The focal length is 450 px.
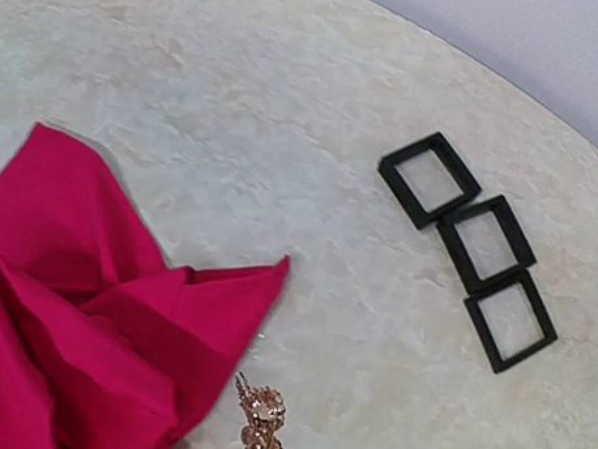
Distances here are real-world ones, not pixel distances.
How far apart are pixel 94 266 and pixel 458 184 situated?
32.8cm

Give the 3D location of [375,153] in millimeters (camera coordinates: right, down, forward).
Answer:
(70, -66, 404)

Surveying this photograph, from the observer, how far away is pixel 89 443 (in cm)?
23.7

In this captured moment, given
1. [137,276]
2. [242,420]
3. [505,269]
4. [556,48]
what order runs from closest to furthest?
1. [242,420]
2. [137,276]
3. [505,269]
4. [556,48]

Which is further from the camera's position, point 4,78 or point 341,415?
point 4,78

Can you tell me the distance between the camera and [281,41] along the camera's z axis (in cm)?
45.3

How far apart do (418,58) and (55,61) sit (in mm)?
407

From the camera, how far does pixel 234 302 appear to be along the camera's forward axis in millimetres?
319

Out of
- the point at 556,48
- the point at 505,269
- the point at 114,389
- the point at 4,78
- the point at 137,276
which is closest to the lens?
the point at 114,389

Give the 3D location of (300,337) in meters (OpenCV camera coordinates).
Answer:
(0.002, 0.087, 0.337)

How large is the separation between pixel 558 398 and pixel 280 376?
0.247 m

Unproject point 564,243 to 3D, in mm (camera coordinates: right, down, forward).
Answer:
(259, 14, 382)

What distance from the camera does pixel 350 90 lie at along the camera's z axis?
43.1cm

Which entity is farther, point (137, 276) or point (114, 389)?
point (137, 276)

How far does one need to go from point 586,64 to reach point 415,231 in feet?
0.884

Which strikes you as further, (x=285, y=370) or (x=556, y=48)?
(x=556, y=48)

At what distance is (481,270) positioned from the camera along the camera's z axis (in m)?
0.365

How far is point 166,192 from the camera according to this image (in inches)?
14.88

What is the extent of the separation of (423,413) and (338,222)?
0.563 ft

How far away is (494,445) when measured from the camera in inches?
12.20

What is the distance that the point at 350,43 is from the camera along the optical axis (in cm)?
45.6

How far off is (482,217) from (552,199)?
9.2cm

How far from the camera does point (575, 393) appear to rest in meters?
0.328
